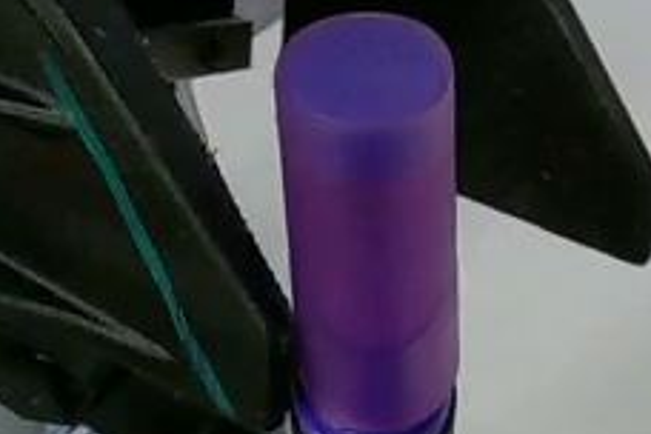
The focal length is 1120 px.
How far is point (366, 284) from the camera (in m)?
0.095
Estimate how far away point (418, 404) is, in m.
0.105
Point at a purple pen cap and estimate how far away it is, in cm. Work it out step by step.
Pixel: (361, 78)
Opposite edges: (290, 244), (455, 237)
Size in the image = sqrt((455 - 290)^2 + (244 - 237)^2) = 165 px
Real size ≈ 1.4 cm
Distance from the camera = focal length * real size / size in the image = 1120 * 1.4 / 165 = 9.5 cm
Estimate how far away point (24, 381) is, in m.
0.419
